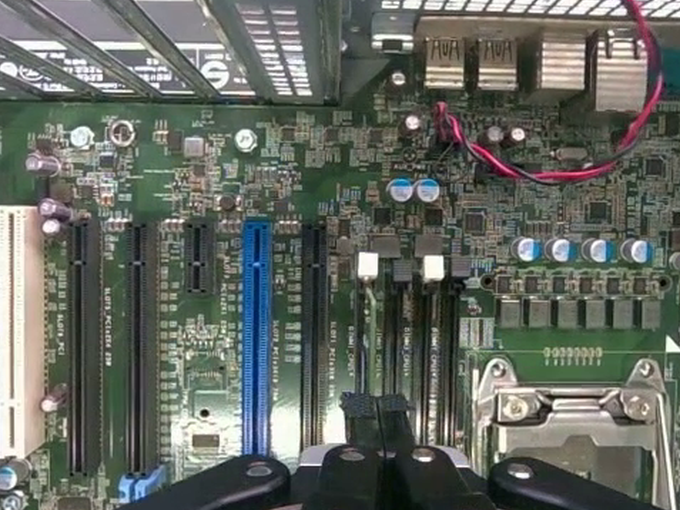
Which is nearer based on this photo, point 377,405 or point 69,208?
point 377,405

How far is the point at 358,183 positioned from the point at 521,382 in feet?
0.311

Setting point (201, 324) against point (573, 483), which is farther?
point (201, 324)

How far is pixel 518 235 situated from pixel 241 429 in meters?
0.123

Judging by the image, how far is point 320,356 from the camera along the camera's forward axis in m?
0.203

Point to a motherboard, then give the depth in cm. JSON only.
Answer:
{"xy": [327, 245], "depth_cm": 19.7}

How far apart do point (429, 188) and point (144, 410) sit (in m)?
0.129

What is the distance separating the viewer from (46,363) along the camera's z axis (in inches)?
8.06

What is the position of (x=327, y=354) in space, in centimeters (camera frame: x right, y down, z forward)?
(-0.5, 3.6, 20.5)

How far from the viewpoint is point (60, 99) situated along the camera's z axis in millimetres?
198

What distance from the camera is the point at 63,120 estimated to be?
0.657 feet

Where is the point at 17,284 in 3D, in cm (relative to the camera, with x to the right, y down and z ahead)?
(-10.9, 1.0, 19.1)

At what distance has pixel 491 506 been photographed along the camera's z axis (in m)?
0.088

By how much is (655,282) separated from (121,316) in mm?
196

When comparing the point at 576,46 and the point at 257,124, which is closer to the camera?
the point at 576,46

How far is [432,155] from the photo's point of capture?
20.2 centimetres

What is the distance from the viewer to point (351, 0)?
0.501 feet

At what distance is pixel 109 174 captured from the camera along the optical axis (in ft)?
0.662
